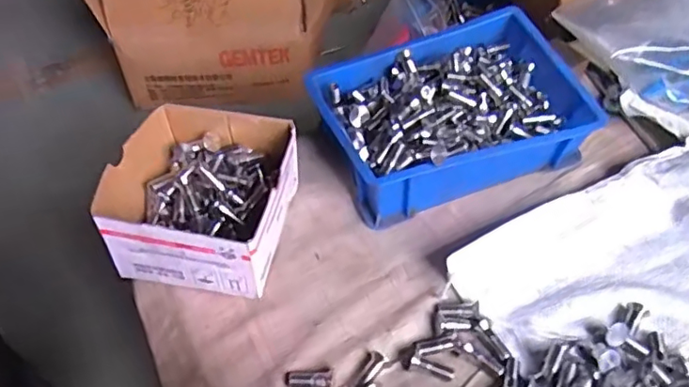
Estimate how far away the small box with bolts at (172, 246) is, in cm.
51.9
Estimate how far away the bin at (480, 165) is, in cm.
60.0
